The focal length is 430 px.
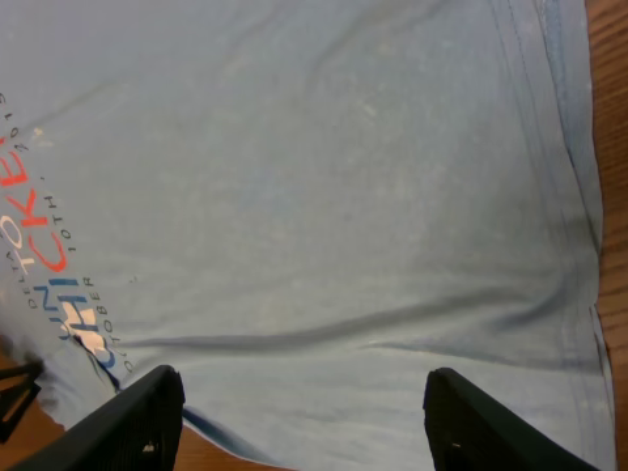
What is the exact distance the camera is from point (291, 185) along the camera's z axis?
267 millimetres

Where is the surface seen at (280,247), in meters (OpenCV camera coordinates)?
(-0.023, 0.008, 0.290)

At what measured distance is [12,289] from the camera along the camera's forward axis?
0.52 meters

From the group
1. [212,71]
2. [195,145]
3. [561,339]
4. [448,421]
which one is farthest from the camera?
[195,145]

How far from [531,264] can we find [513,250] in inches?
0.45

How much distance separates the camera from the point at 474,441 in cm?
7.1

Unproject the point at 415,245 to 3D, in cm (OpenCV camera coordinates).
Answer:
(5.8, 0.6, 24.4)

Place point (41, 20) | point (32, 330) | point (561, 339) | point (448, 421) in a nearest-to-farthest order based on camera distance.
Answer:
point (448, 421), point (561, 339), point (41, 20), point (32, 330)

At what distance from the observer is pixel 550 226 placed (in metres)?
0.21

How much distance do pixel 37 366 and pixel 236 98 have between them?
51.6 centimetres

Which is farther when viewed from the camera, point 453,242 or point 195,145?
point 195,145

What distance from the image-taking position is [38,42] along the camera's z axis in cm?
32.4

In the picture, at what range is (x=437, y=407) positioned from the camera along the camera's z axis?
0.293ft

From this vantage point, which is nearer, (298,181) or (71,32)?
(298,181)

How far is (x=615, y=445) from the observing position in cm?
23.5

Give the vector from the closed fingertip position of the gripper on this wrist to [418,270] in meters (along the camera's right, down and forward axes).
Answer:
(0.063, -0.014, 0.154)

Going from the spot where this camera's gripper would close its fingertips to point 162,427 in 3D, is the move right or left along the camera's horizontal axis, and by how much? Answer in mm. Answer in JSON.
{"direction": "left", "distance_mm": 28}

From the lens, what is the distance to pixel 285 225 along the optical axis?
281 mm

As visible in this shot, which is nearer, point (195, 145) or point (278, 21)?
point (278, 21)

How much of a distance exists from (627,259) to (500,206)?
60 mm

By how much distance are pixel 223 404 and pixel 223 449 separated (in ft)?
0.21

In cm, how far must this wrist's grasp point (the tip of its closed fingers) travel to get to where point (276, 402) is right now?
28.4

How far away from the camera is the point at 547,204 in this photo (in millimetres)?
204

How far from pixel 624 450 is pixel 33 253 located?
21.05 inches

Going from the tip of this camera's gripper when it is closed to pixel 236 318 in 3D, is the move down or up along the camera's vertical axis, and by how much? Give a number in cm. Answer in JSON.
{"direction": "down", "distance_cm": 3.2}

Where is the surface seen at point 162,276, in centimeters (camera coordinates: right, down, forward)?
(-13.1, 3.6, 36.2)
